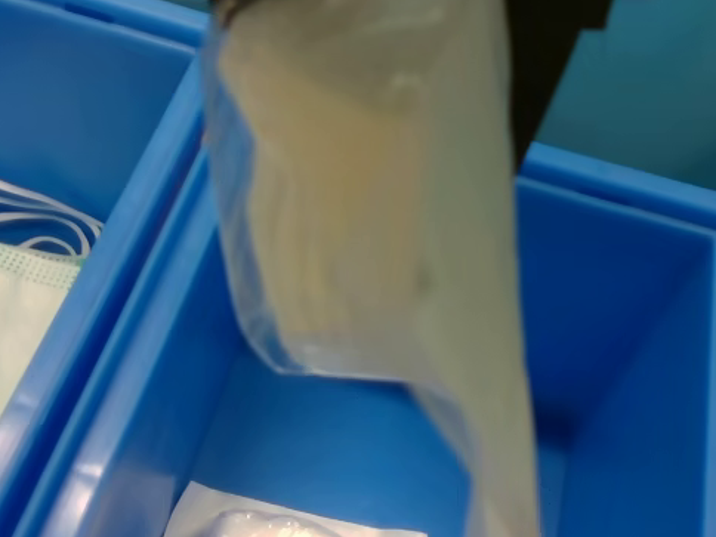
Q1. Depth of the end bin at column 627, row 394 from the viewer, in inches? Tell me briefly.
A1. The estimated depth of the end bin at column 627, row 394 from the camera is 12in.

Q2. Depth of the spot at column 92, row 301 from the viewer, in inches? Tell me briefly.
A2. The estimated depth of the spot at column 92, row 301 from the camera is 9in.

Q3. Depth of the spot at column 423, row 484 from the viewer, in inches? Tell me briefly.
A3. The estimated depth of the spot at column 423, row 484 from the camera is 13in.

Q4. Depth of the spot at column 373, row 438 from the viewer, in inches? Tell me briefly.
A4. The estimated depth of the spot at column 373, row 438 from the camera is 14in.

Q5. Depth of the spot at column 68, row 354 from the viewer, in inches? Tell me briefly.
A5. The estimated depth of the spot at column 68, row 354 from the camera is 8in.

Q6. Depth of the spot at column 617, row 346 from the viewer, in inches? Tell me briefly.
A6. The estimated depth of the spot at column 617, row 346 from the camera is 12in.

